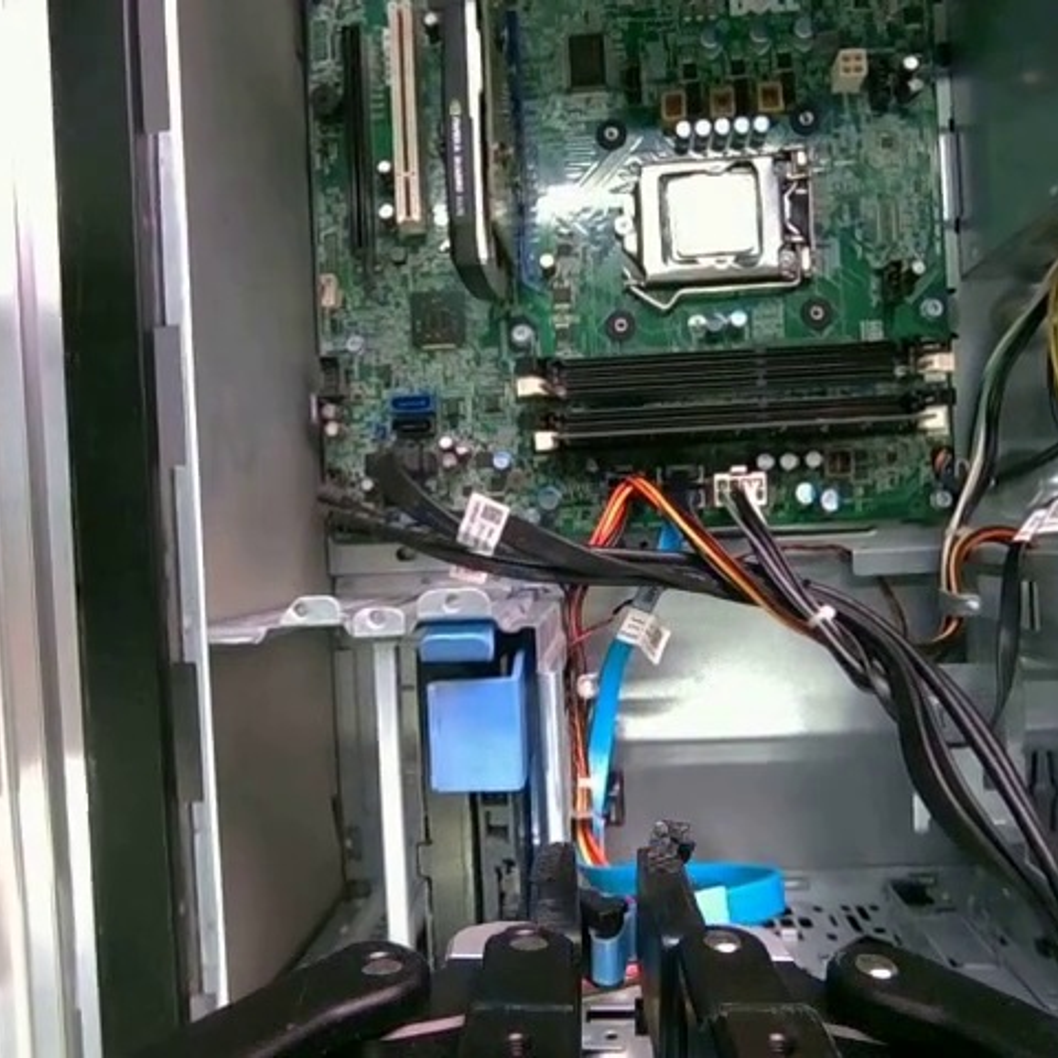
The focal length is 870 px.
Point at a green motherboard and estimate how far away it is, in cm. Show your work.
Location: (631, 232)
Edges: (318, 267), (946, 267)
Size in pixels = 946 - 318 = 628 px
Physical size ≈ 24.4 cm
Distance from the camera = focal length × physical size / size in pixels = 870 × 24.4 / 628 = 33.8 cm
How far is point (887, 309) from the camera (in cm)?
33.1
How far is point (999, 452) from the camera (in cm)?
33.7
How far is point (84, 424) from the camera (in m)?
0.191
